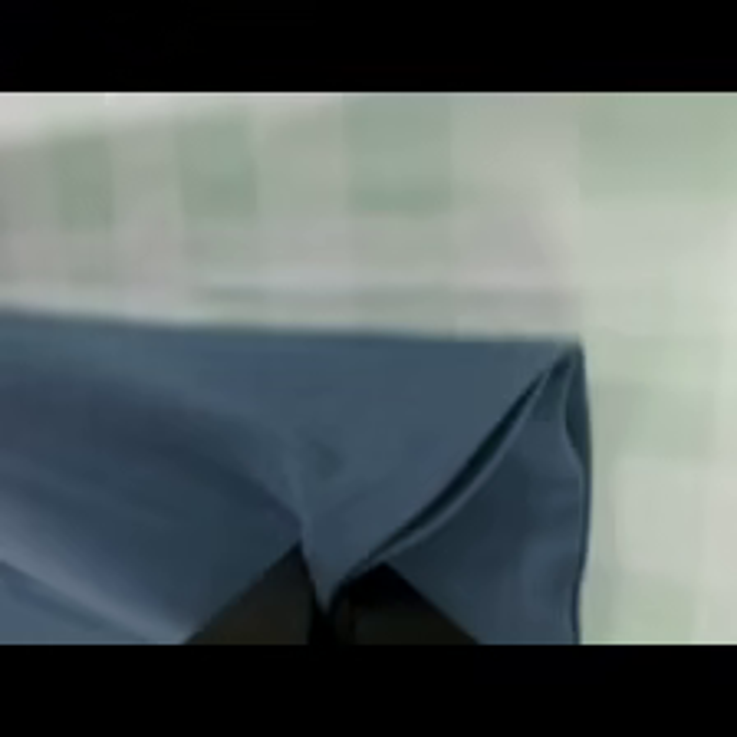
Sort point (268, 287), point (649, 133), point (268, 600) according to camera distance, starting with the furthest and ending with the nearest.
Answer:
1. point (268, 287)
2. point (649, 133)
3. point (268, 600)

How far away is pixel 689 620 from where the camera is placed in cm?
25.3

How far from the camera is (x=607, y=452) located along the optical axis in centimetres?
25.2

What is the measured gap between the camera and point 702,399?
232 mm

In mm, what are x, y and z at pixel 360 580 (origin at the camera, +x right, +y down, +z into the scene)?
(9, 36, 160)

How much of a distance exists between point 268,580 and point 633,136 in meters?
0.17

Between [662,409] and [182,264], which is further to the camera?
[182,264]

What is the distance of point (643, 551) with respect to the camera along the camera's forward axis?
0.25 metres

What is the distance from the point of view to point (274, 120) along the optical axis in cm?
29.0

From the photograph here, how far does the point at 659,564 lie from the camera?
0.25 m

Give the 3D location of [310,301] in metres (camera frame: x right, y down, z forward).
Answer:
(-0.004, -0.044, 0.303)

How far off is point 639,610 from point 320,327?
0.16 meters

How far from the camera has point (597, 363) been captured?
0.25 metres

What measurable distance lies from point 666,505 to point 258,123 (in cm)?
20.4

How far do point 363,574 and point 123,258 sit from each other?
241 millimetres

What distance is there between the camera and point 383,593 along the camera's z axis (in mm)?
153

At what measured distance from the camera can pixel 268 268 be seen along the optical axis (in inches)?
12.22

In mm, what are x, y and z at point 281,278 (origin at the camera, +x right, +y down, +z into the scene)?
(-16, -54, 308)

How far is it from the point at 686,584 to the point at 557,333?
0.304 ft

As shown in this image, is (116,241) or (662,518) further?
(116,241)

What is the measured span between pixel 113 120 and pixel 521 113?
0.612 feet

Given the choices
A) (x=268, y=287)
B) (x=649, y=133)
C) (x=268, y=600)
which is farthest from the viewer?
(x=268, y=287)
